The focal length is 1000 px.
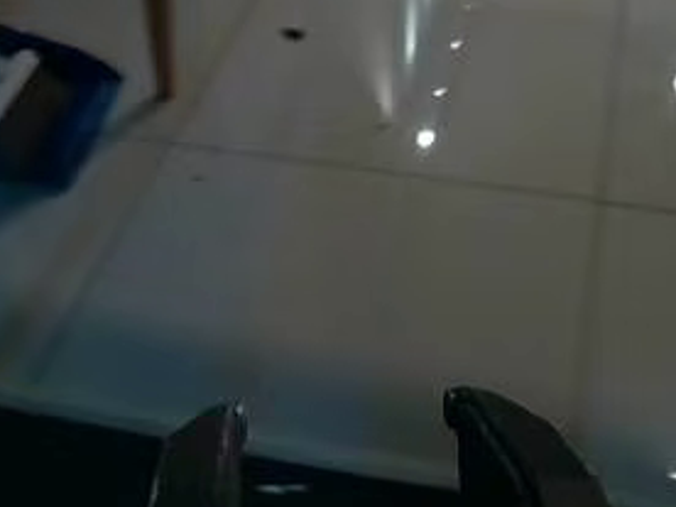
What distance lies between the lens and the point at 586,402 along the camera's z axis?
101.4 cm

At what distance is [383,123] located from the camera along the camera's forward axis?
1.349 m

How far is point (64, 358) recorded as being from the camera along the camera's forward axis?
1.089 meters

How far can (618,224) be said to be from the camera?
1.190 meters

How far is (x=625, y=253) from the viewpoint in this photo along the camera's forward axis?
1.157 metres

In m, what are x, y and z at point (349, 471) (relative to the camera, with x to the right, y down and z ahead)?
(0.010, 0.211, 0.967)

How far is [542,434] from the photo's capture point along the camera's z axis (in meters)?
0.100

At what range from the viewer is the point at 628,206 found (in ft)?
3.967

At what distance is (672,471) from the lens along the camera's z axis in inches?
37.64

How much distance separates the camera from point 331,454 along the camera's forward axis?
98.2cm
